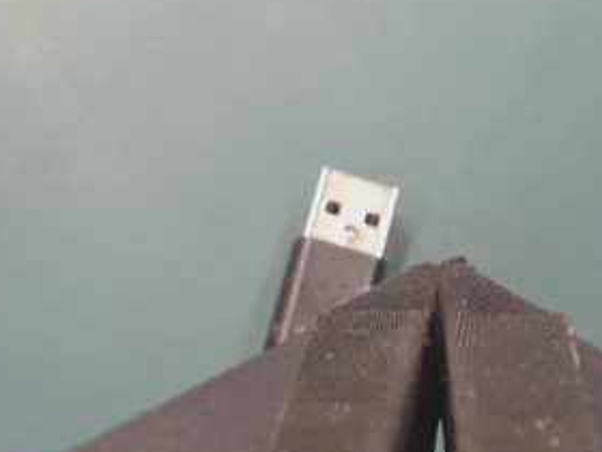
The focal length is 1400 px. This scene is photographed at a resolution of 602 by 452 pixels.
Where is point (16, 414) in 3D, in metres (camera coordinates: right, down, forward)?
(-0.040, 0.027, 0.203)

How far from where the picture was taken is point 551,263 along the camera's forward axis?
0.708 feet

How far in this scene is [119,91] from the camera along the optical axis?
23.5cm

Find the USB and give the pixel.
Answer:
[342, 222]

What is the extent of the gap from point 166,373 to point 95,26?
0.068 m

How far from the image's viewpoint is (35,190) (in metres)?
0.224

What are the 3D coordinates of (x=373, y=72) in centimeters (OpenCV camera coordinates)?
(1.2, -2.6, 23.4)

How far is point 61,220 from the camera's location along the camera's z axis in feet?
0.721

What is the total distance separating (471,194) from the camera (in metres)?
0.222

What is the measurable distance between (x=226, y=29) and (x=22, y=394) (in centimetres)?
7.4

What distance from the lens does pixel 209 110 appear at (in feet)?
0.759

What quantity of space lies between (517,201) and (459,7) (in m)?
0.040

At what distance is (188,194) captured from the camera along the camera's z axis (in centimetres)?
22.2

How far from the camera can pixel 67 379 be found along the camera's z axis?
8.09 inches

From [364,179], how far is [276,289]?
2.3 cm
